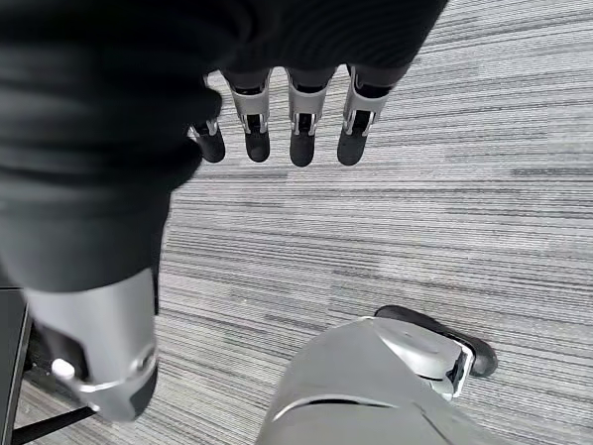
Prompt: How far away does the surface at (584, 416) sit from the point where this was shot?
[A] 45.2 cm
[B] 67.9 cm
[C] 20.0 cm
[D] 30.1 cm
Response: A

Prompt: Is the surface at (555, 271) at less than 100 cm from the camera?
[A] Yes
[B] No
Response: A

Prompt: Tell me: the surface at (375, 150) or the surface at (334, 351), which is nearer the camera?
[A] the surface at (334, 351)
[B] the surface at (375, 150)
Response: A

Prompt: What is the distance between the camera and the surface at (567, 310)?
[A] 48.3 cm
[B] 12.2 cm
[C] 24.3 cm
Response: A

Prompt: Distance of the surface at (555, 271) relative to the surface at (514, 199)?
[A] 22.1 cm
[B] 6.9 cm
[C] 12.4 cm
Response: C

Prompt: At what distance from the camera does the surface at (514, 199) appear?
[A] 109.6 cm
[B] 53.3 cm
Response: B

